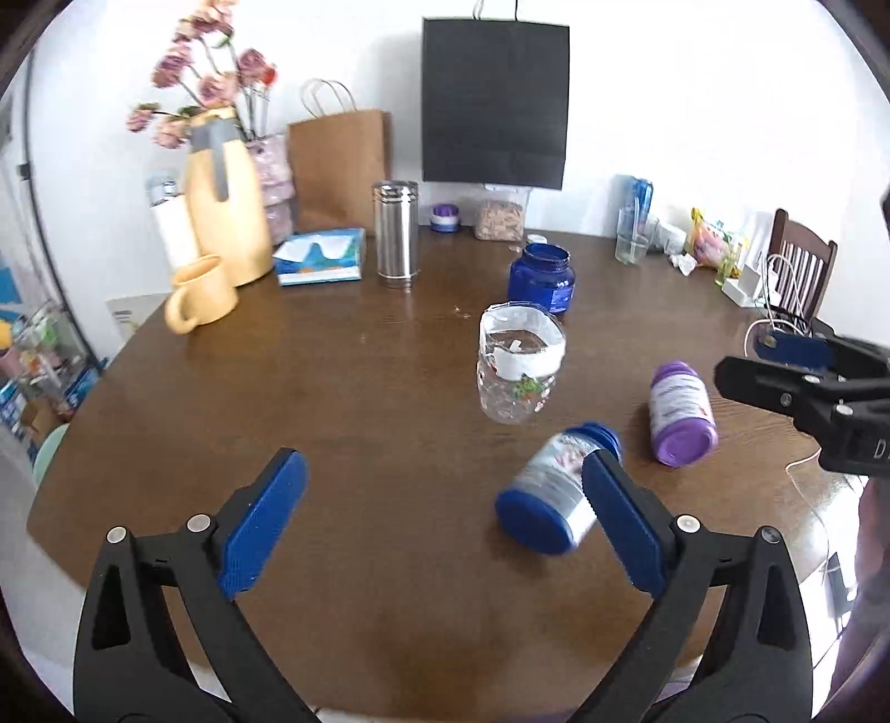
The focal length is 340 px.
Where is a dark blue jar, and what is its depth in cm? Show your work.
Location: (541, 278)
Edge pixels: (510, 267), (574, 286)
Span in pixels = √((574 - 510)² + (286 - 267)²) = 67 px
Real span ≈ 8.5 cm
Distance from the camera = focal length · real span / span in pixels = 340 · 8.5 / 67 = 43.1 cm
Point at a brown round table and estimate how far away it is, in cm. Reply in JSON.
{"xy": [362, 401], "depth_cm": 32.1}
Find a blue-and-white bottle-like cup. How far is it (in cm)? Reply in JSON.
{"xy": [557, 490], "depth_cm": 18.5}
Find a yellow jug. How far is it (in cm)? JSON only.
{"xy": [226, 206], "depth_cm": 41.5}
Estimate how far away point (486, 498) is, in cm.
24.6
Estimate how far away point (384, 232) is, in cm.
44.0
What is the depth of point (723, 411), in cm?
30.2
